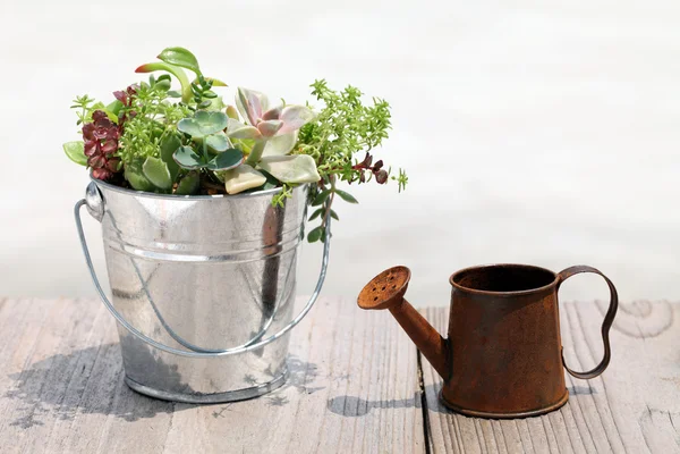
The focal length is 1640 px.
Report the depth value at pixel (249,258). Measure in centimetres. 80cm
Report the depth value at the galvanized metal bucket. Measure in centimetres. 80cm
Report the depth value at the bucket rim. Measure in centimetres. 77cm
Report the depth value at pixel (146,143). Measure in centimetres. 77cm
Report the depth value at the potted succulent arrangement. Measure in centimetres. 78cm
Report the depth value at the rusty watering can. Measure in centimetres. 77cm
